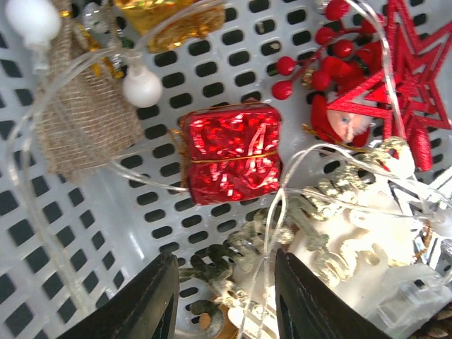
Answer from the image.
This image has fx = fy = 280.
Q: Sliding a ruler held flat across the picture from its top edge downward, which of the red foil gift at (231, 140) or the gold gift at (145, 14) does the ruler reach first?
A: the gold gift
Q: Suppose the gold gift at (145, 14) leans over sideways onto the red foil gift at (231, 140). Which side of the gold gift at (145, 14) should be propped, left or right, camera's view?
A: right
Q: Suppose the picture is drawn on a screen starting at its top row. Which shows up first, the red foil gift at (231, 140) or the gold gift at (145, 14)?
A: the gold gift
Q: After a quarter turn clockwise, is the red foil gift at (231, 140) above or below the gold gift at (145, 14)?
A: below
